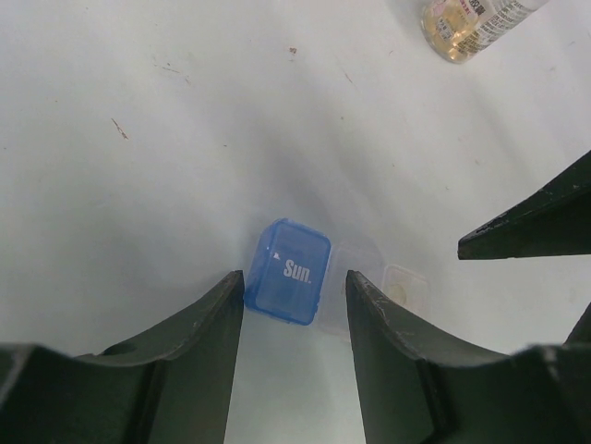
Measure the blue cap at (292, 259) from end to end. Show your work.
Real size: about 3.9 cm
Opposite edges: (275, 316), (303, 225)
Size in pixels = sqrt((303 - 275)^2 + (316 - 225)^2) = 95 px
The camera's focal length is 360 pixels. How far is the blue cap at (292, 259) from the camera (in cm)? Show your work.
Distance from the camera = focal length * real size / size in pixels = 360 * 3.9 / 95 = 14.8 cm
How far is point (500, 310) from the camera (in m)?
0.226
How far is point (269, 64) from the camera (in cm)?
19.5
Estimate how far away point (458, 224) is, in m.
0.228
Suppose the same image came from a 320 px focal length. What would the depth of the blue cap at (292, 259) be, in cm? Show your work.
Distance from the camera = focal length * real size / size in pixels = 320 * 3.9 / 95 = 13.1 cm
